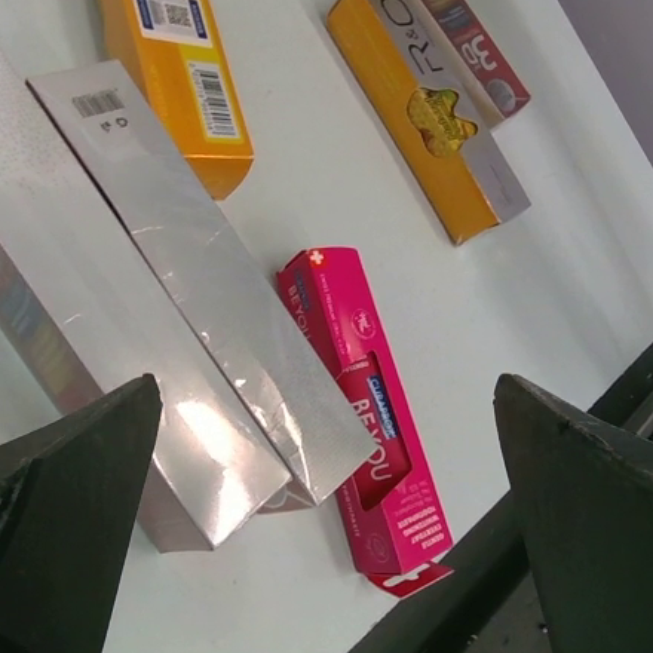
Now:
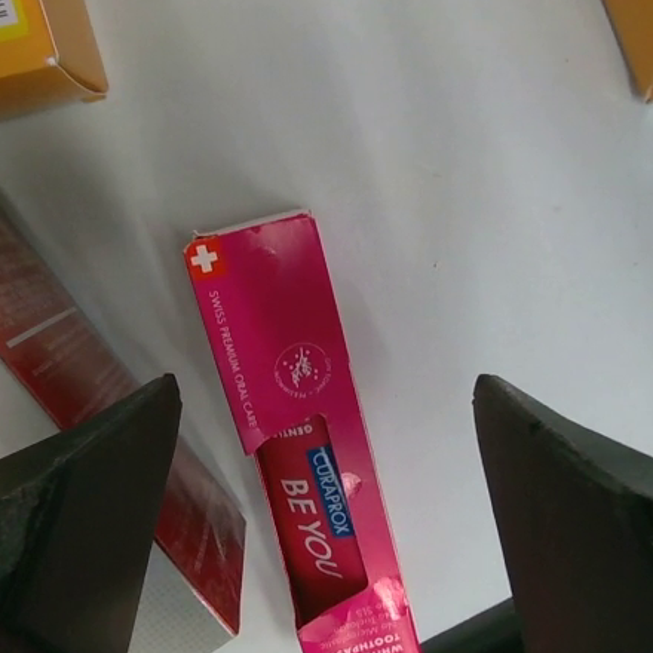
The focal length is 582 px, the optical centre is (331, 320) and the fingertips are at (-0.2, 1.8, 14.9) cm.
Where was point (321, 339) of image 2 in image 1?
[368, 309]
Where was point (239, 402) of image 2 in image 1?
[335, 339]
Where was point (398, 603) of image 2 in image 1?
[430, 482]
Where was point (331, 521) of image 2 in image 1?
[384, 427]
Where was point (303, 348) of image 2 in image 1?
[362, 312]
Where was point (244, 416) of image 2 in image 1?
[338, 347]
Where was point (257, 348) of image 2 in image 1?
[342, 307]
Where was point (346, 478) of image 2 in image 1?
[390, 395]
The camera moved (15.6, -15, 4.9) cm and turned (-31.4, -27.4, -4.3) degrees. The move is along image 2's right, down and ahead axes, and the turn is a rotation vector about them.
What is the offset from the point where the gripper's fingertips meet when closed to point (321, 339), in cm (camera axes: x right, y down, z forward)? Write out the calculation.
Same point in image 1: (368, 309)
Lens distortion: small
Corrected for the turn = (368, 309) rotated by (31.4, 27.4, 4.3) degrees = (750, -79)
Disparity in x = 750 - 321 = 429 px
Pixels from centre = 750 - 331 = 419 px
Depth = (focal length * move right - pixels from centre * move ahead) / disparity = (582 * 15.6 - 419 * 4.9) / 429 = (9079.2 - 2053.1) / 429 = 7026.1 / 429 = 16.4 cm
Right of the camera = (x - centre x) * depth / focal length = (321 - 331) * 16.4 / 582 = -0.3 cm
Down from the camera = (y - centre y) * depth / focal length = (339 - 320) * 16.4 / 582 = 0.5 cm
Offset = (right, down, depth) - fingertips = (-0.3, 0.5, 16.4) - (-0.2, 1.8, 14.9) = (-0.1, -1.3, 1.5) cm
Between the fingers? no
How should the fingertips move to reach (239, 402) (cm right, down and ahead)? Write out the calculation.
Same point in image 1: (335, 339)
Lens distortion: small
Corrected for the turn = (335, 339) rotated by (31.4, 27.4, 4.3) degrees = (686, -27)
Disparity in x = 686 - 239 = 447 px
Pixels from centre = 686 - 331 = 355 px
Depth = (focal length * move right - pixels from centre * move ahead) / disparity = (582 * 15.6 - 355 * 4.9) / 447 = (9079.2 - 1739.5) / 447 = 7339.7 / 447 = 16.4 cm
Right of the camera = (x - centre x) * depth / focal length = (239 - 331) * 16.4 / 582 = -2.6 cm
Down from the camera = (y - centre y) * depth / focal length = (402 - 320) * 16.4 / 582 = 2.3 cm
Offset = (right, down, depth) - fingertips = (-2.6, 2.3, 16.4) - (-0.2, 1.8, 14.9) = (-2.4, 0.5, 1.5) cm
Between the fingers? maybe
